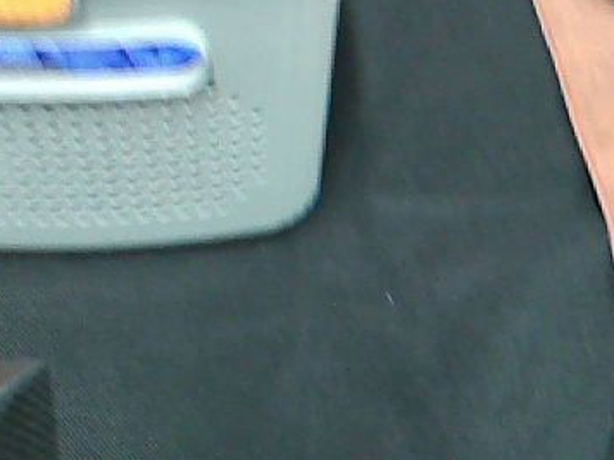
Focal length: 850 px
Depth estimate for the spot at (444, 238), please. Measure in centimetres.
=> Close to 47.0 cm.
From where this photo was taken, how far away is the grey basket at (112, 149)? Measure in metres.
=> Approximately 0.410 m.
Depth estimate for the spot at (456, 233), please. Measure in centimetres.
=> I'd estimate 47.3 cm.
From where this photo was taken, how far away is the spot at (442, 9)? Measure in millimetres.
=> Close to 603 mm.
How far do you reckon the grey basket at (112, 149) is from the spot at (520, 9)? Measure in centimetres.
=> I get 33.6 cm.
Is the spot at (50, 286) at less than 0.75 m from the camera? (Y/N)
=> Y.
